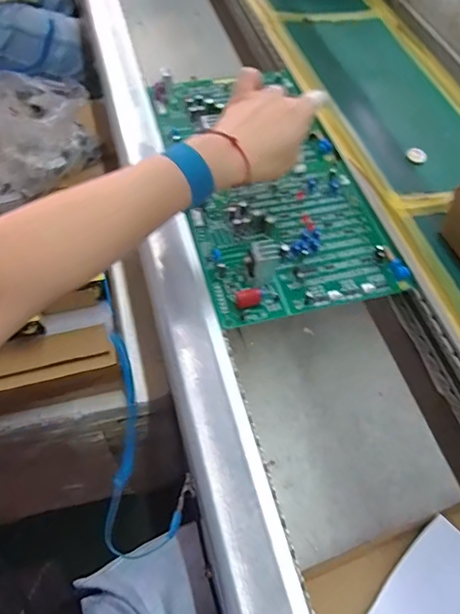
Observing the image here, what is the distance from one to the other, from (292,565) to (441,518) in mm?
173

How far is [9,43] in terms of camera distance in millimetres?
932

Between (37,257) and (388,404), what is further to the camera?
(388,404)

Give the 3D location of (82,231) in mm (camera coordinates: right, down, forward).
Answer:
(-102, -52, 319)

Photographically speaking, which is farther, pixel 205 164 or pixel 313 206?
pixel 313 206

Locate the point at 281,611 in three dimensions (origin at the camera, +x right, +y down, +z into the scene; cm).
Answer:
(3.1, 18.3, 27.7)

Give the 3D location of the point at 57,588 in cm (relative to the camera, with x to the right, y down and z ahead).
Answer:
(-15.9, 26.0, 42.6)

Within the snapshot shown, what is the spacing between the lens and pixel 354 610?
369mm

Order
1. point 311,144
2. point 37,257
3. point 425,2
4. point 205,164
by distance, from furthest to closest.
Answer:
point 425,2
point 311,144
point 205,164
point 37,257

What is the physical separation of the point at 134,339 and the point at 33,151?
37.5cm

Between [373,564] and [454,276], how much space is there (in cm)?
26.3

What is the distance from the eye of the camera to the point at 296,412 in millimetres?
466

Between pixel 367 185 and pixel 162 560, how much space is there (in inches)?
17.51

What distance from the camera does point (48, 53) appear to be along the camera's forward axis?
0.943 meters

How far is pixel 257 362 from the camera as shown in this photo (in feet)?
1.615

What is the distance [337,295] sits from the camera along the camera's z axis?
1.368ft

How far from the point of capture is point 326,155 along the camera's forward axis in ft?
1.726

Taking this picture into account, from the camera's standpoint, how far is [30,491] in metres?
0.805

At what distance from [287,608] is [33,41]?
1073 millimetres

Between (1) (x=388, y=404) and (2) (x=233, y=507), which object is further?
(1) (x=388, y=404)

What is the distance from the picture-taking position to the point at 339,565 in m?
0.388

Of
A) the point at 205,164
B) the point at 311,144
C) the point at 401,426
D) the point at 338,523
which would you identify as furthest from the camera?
the point at 311,144

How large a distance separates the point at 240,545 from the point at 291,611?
0.152ft
